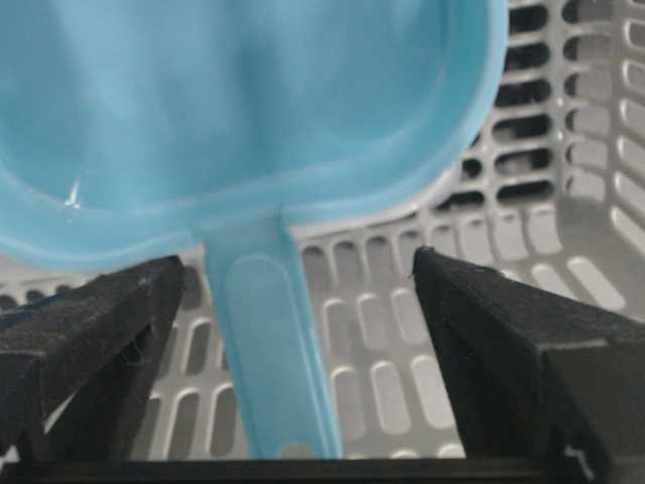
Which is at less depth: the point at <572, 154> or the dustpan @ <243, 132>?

dustpan @ <243, 132>

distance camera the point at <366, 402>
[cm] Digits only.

23.3

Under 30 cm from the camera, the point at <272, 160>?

Yes.

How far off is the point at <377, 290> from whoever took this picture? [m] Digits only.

0.268

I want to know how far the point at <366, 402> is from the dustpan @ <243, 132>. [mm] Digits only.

111

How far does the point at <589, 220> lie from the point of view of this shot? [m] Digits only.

0.259

